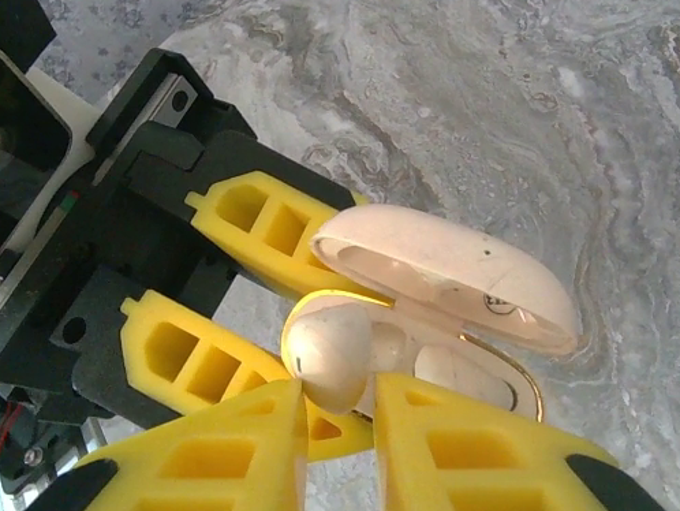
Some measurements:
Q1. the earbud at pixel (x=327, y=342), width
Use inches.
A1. Close to 0.6 in.

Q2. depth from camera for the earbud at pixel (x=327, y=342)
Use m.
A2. Roughly 0.093 m.

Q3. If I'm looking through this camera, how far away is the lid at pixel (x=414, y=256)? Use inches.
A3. Approximately 4.0 in.

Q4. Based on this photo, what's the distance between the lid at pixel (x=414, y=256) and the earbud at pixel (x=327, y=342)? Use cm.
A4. Looks like 2.3 cm.

